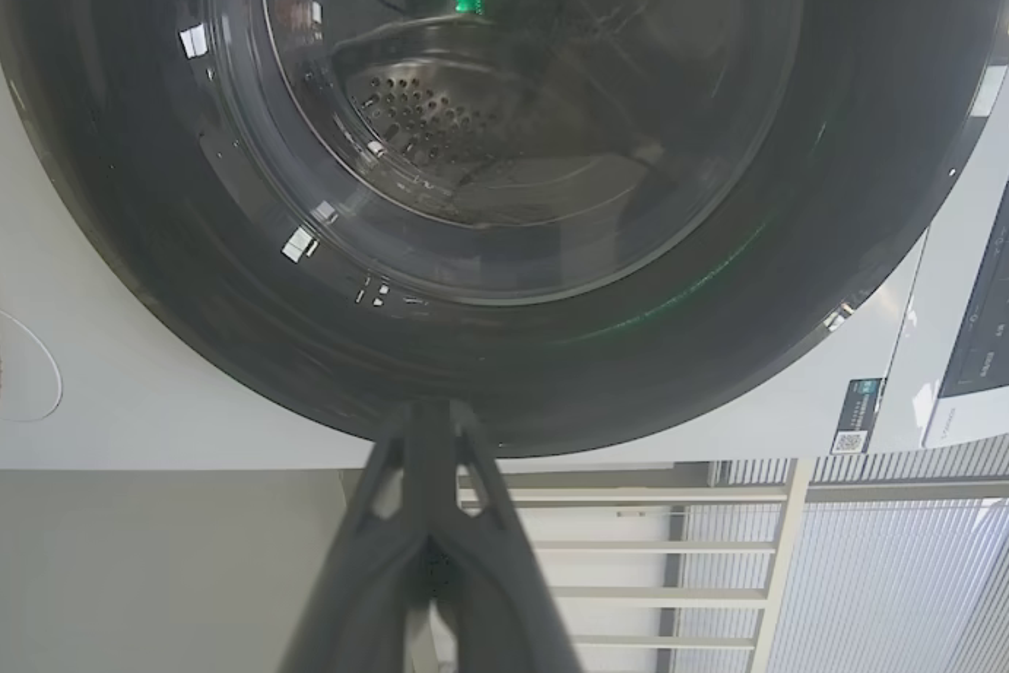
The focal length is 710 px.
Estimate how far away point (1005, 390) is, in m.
0.447
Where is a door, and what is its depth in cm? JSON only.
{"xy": [100, 164], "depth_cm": 34.6}
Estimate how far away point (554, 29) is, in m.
0.360
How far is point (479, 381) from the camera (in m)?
0.407
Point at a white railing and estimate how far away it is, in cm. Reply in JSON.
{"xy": [654, 600], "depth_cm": 154.1}
